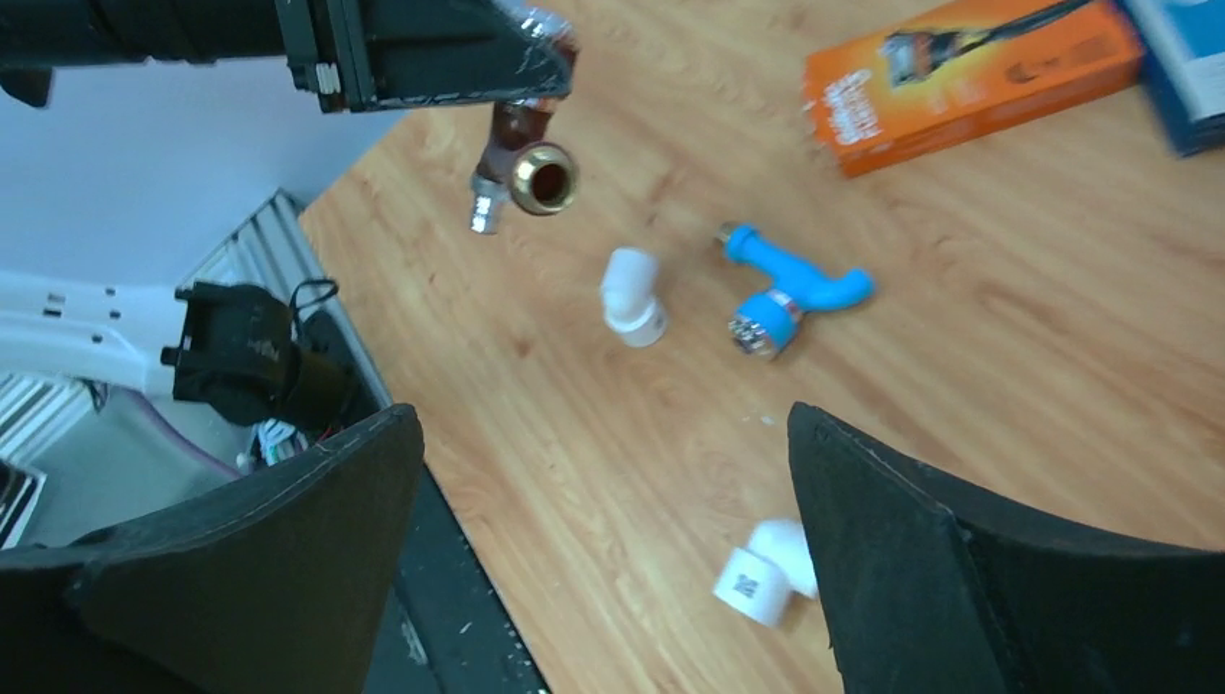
[INFO] object width the white cylinder near (754, 586): 1.4 inches
[INFO] greater camera distance (the white cylinder near (754, 586), the brown faucet): The white cylinder
[INFO] est. length of the white elbow fitting near (636, 317): 2.7 inches
[INFO] the brown faucet near (525, 174) to the white elbow fitting near (636, 317) straight line: 8.0 inches
[INFO] the white elbow fitting near (636, 317) - width: 1.3 inches
